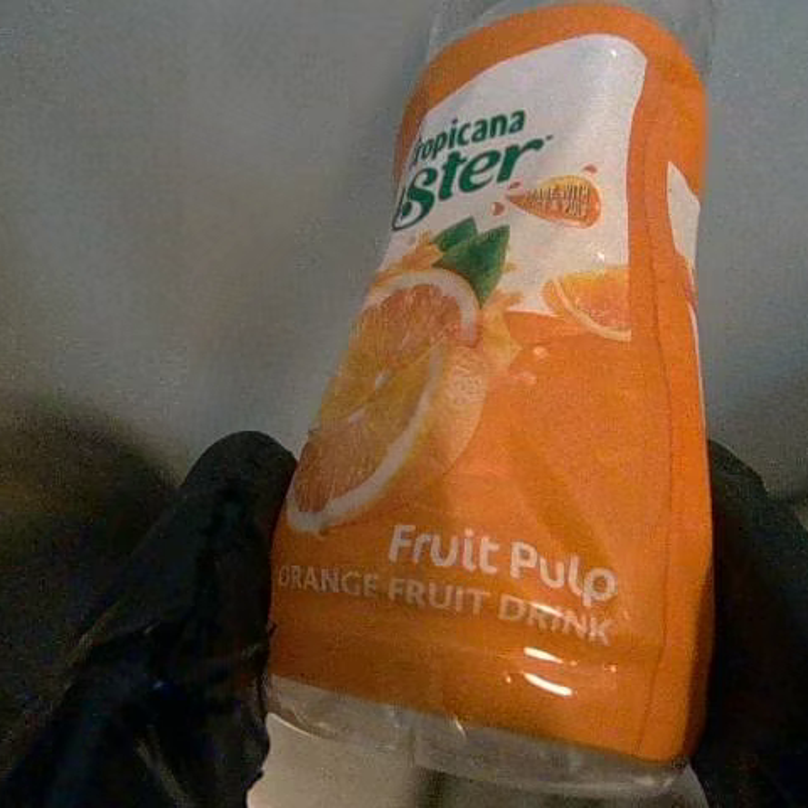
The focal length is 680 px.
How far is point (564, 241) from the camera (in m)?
0.080
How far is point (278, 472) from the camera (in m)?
0.086
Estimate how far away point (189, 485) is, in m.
0.079
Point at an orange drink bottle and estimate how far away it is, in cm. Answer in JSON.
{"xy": [512, 404], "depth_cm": 7.0}
